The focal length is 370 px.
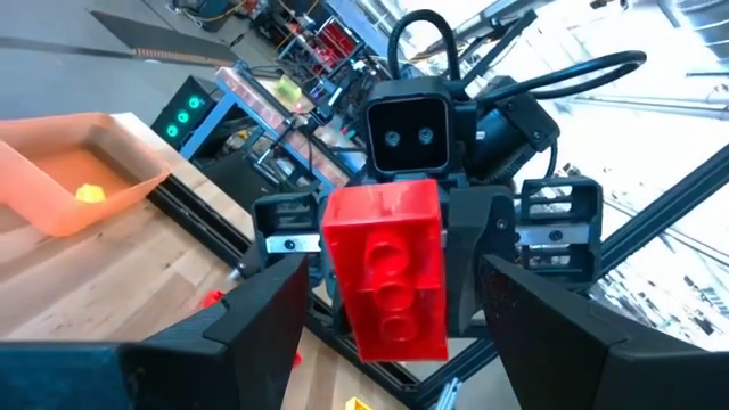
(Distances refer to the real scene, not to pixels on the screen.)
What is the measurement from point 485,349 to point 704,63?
9.538ft

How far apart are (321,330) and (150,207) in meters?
0.339

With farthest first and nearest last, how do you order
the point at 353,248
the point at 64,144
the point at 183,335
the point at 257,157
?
the point at 257,157, the point at 64,144, the point at 353,248, the point at 183,335

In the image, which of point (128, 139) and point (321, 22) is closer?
point (128, 139)

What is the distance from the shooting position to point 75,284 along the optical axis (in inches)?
15.36

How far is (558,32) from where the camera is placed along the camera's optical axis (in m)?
3.653

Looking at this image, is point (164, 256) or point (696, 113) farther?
point (696, 113)

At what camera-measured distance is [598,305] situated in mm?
74

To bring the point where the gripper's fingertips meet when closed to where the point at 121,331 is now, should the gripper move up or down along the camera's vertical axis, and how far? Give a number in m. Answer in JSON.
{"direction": "down", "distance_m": 0.112}

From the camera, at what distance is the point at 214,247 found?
59.7 centimetres

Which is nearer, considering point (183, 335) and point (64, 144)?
point (183, 335)

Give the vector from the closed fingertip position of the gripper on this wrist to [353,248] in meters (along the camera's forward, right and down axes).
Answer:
(-0.002, -0.014, -0.007)

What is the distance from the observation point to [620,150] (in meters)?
3.171

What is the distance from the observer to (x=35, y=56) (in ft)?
6.871

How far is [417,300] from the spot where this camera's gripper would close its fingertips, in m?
0.015

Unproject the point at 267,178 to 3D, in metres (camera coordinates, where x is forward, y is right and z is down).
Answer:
(2.462, -0.664, -0.202)

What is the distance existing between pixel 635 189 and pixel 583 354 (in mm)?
3714

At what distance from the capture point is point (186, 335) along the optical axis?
61 millimetres

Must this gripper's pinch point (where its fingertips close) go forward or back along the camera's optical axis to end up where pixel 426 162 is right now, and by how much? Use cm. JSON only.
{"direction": "forward", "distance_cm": 11.3}

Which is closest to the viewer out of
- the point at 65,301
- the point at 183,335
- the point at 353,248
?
the point at 183,335

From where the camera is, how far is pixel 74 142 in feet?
1.683

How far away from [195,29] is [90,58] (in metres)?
2.596

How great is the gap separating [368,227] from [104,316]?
413 millimetres

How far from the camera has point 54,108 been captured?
1895mm

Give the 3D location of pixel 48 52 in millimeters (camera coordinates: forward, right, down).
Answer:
(2210, -1925, -941)

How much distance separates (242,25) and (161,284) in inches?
218.60

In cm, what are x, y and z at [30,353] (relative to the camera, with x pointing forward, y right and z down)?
(3.5, -3.2, 1.4)
